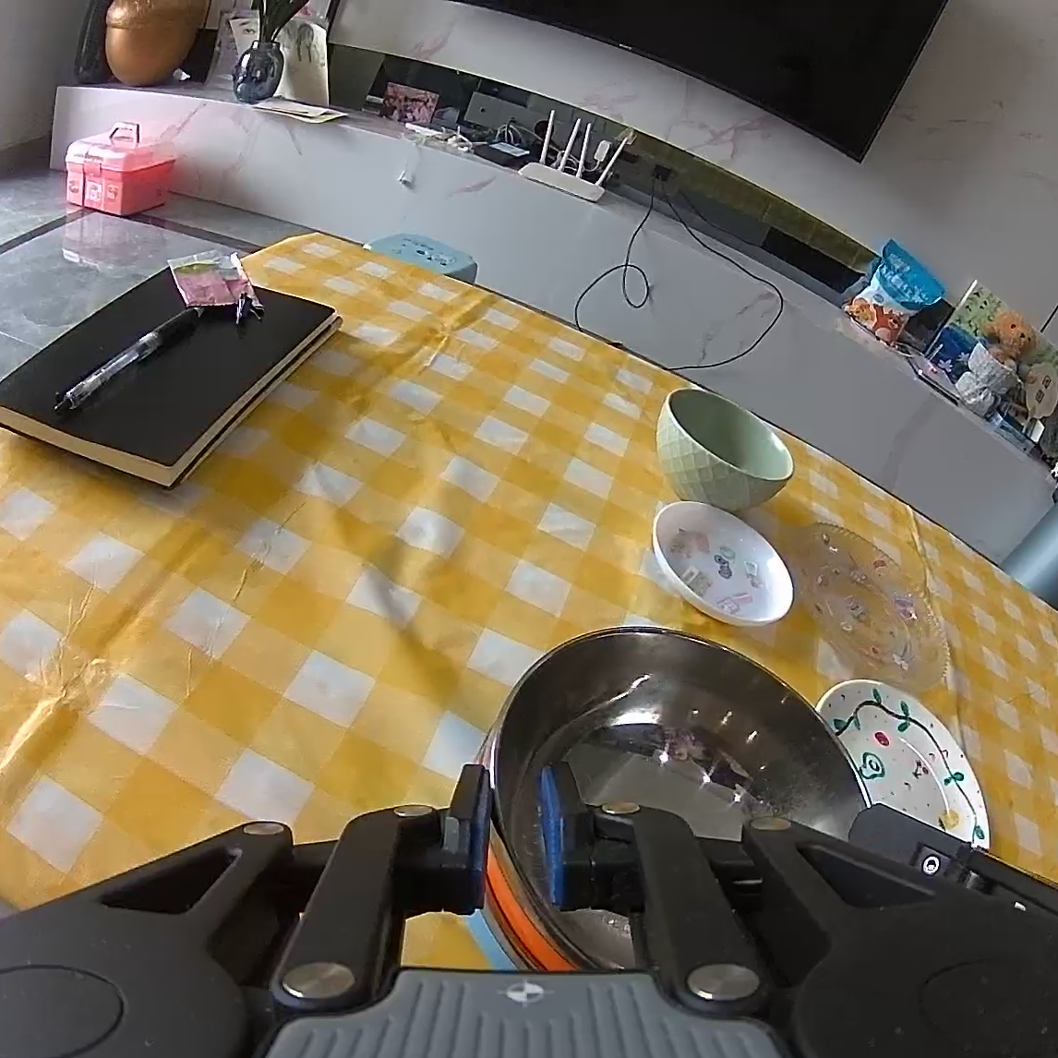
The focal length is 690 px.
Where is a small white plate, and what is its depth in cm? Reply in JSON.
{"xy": [716, 560], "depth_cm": 41.8}
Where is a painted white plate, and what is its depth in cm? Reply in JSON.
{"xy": [912, 768], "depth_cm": 35.5}
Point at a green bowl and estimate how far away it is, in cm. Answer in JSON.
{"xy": [696, 460], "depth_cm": 40.7}
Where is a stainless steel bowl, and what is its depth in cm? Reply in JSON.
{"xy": [748, 739], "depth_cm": 20.8}
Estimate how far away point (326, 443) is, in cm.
37.4
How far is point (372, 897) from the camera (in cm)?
7.6
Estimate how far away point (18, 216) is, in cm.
124.5
